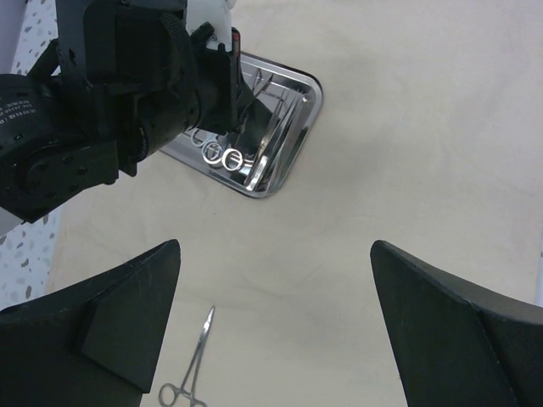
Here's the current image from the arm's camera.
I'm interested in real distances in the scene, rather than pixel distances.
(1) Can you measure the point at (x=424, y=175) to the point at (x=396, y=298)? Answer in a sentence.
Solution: The point at (x=396, y=298) lies at a distance from the point at (x=424, y=175) of about 25.8 cm.
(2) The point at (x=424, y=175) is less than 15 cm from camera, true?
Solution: No
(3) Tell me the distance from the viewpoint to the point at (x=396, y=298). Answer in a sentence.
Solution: Measured from the camera, the point at (x=396, y=298) is 11.8 cm away.
